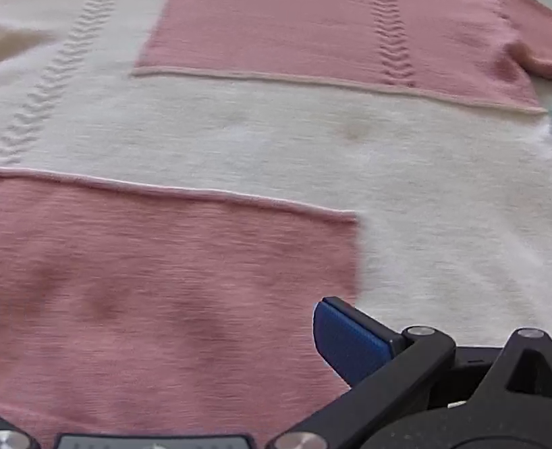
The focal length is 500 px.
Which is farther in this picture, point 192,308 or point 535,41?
point 535,41

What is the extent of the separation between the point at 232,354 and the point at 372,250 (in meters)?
0.082

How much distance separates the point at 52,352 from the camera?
0.185 meters

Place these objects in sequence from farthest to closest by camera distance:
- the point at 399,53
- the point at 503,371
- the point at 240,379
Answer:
the point at 399,53, the point at 240,379, the point at 503,371

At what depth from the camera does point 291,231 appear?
23.6 centimetres

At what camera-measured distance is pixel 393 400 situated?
0.075 meters

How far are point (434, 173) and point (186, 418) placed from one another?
180 millimetres

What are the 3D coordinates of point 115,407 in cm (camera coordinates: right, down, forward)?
(-5.8, 7.1, 17.5)

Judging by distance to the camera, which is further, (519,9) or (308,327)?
(519,9)

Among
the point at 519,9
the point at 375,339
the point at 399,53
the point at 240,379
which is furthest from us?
the point at 519,9

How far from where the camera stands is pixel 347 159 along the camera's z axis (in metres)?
0.270

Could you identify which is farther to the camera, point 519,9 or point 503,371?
point 519,9

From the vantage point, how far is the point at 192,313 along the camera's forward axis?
20.4 cm

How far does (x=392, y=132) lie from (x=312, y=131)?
0.159 feet

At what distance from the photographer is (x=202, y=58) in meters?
0.317

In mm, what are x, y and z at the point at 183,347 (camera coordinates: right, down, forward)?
(-35, 49, 195)

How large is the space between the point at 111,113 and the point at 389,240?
171 mm

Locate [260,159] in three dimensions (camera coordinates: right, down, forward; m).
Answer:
(-0.008, -0.034, 0.262)

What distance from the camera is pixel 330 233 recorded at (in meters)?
0.237

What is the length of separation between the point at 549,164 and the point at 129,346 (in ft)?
0.843

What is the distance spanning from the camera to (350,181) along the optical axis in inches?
10.17

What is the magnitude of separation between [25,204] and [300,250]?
137mm

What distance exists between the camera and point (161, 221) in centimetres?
23.3
